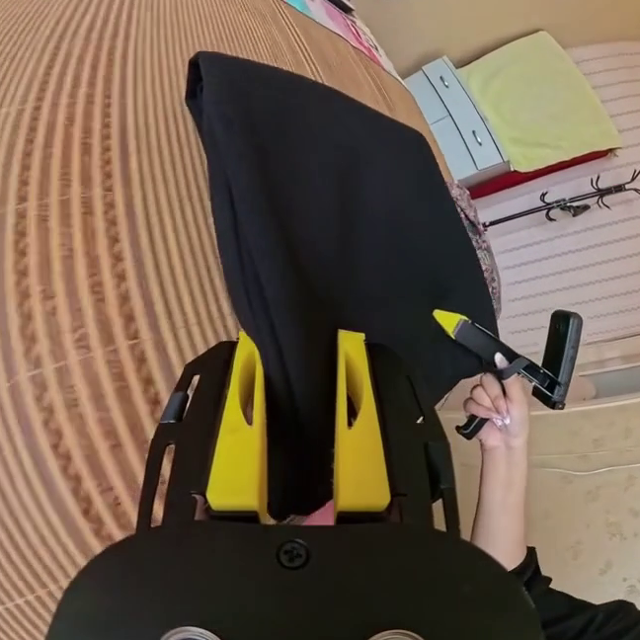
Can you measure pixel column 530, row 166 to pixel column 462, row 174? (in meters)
0.61 metres
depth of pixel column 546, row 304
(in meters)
2.11 metres
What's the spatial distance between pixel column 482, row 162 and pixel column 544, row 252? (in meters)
1.05 metres
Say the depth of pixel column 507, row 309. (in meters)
2.35 metres
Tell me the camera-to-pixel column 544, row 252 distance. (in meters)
2.01 metres
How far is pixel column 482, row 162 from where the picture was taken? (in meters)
1.66 metres
